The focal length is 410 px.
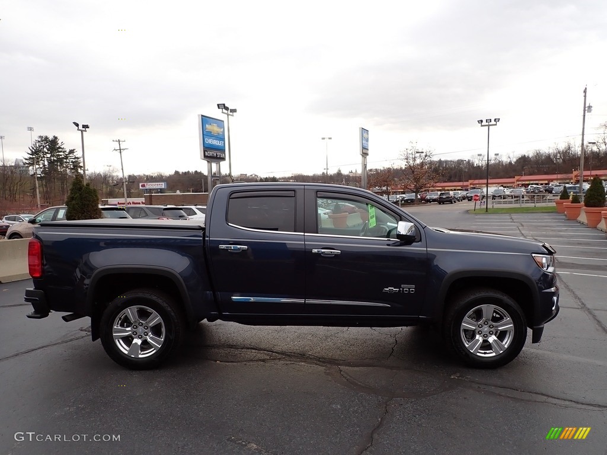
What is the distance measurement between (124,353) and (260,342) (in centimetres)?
159

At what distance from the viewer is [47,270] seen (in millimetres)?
4285

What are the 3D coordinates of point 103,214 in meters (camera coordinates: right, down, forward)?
(-7.04, -0.45, 14.53)

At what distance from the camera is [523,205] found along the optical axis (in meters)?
40.6

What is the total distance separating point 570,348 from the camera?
480 centimetres

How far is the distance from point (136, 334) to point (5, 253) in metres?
7.62

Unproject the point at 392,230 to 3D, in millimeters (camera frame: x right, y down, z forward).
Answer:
(918, 27, 4250)

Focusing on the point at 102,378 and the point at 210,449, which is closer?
the point at 210,449

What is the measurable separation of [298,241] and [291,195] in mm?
548

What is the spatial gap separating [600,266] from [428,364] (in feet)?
28.1

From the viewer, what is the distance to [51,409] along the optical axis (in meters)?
3.53

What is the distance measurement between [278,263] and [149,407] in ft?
5.60

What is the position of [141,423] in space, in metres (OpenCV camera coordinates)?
(-1.29, 1.56, 3.29)

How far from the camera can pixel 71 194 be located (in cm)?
1670

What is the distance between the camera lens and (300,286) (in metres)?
4.18

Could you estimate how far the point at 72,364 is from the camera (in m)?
4.52

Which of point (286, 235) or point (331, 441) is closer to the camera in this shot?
point (331, 441)

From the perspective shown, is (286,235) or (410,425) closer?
(410,425)

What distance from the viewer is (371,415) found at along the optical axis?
337 centimetres

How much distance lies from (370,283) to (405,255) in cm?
45

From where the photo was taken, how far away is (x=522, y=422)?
3.26 m
